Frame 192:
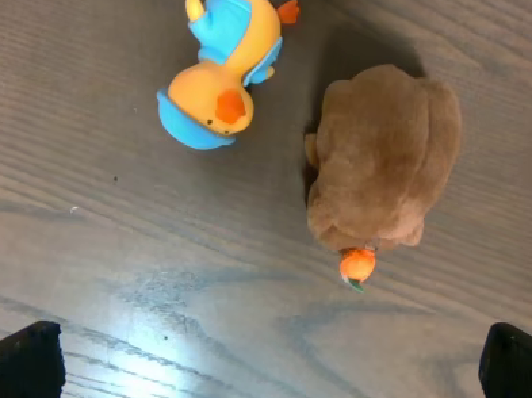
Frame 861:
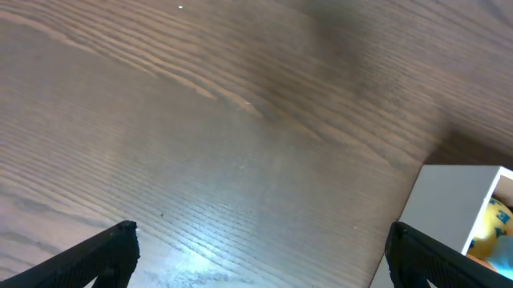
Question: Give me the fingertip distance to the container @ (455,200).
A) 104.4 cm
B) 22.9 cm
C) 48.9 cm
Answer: B)

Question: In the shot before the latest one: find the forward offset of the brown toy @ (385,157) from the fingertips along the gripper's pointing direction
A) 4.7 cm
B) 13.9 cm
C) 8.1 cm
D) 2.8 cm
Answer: B)

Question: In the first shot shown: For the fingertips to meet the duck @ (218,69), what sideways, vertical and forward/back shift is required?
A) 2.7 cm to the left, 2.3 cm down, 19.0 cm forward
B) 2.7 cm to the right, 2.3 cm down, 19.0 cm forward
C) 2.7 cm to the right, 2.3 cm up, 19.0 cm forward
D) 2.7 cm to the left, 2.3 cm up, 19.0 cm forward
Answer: D)

